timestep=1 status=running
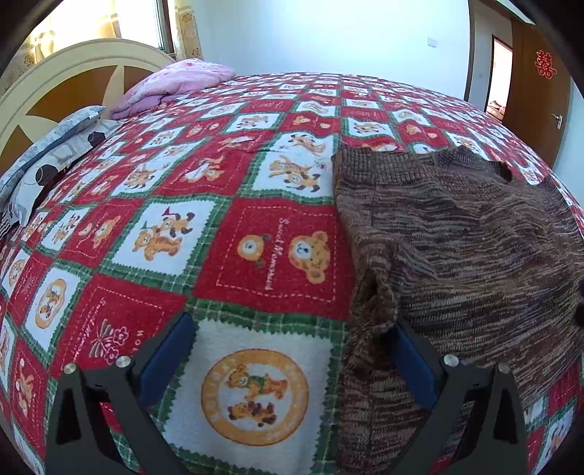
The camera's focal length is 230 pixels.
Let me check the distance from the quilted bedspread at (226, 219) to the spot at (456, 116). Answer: 66.9 cm
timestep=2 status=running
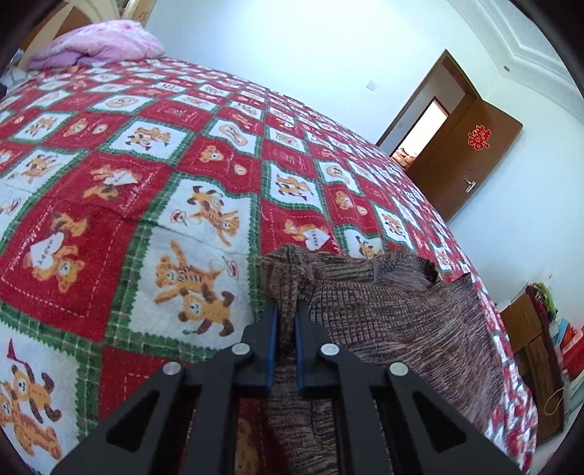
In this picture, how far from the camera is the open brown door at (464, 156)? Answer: 172.8 cm
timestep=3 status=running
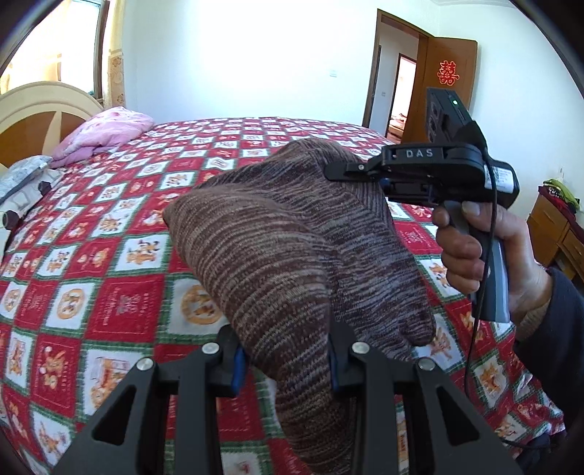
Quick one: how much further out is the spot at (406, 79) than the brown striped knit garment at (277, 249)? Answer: 280.2 cm
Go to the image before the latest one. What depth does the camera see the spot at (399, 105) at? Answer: 171.7 cm
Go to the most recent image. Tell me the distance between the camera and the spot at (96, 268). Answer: 22.9 cm
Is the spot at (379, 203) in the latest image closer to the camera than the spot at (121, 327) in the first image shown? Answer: no
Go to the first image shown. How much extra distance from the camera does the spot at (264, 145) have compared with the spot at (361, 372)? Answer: 15.9 cm
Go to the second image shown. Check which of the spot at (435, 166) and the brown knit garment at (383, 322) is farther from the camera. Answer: the spot at (435, 166)
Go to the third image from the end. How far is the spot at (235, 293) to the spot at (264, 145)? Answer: 19.4 cm
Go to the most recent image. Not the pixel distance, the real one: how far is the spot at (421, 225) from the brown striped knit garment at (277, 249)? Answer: 39.6 cm
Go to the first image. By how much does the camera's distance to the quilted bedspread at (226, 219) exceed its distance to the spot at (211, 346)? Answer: 5.9 cm
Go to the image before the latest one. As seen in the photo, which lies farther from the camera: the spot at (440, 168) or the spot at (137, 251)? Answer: the spot at (440, 168)
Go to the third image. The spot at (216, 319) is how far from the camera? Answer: 21.2 cm
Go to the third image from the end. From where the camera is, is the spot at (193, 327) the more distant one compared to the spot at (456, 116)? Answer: no
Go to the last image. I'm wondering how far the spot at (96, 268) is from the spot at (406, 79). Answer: 497.8 cm
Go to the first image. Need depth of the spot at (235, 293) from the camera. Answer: 11.9 cm
